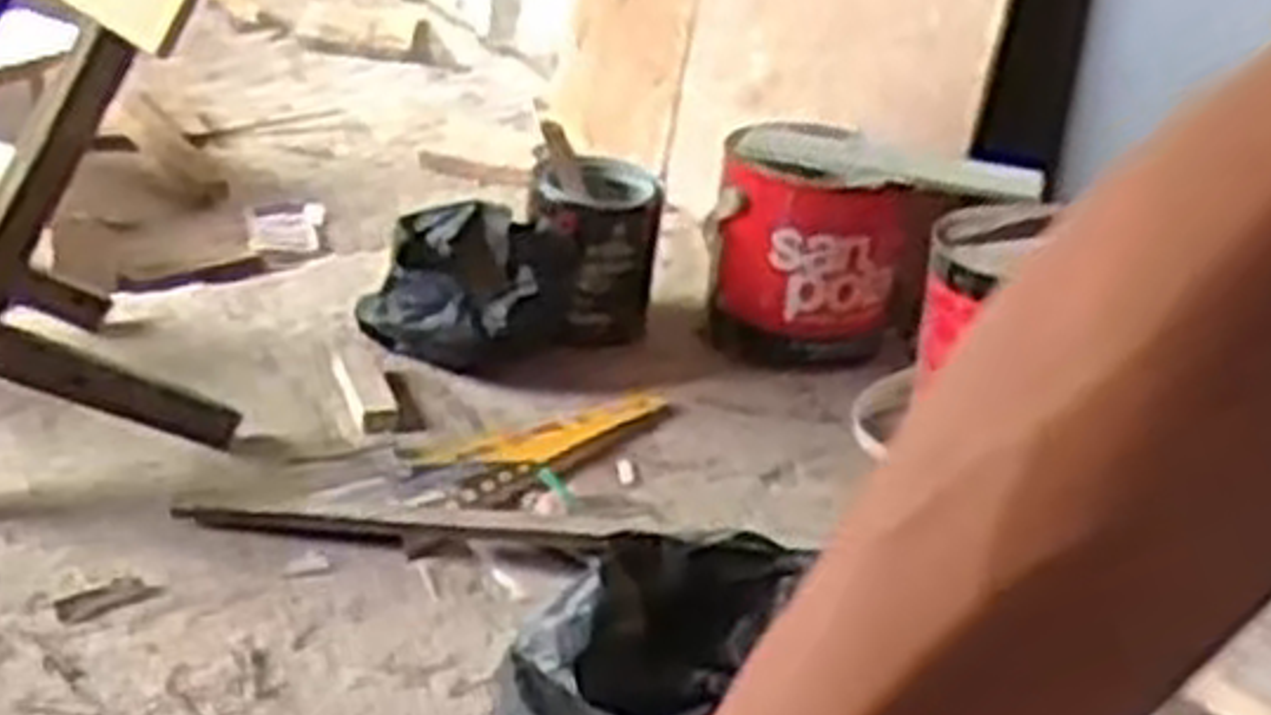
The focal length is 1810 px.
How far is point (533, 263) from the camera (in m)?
1.359
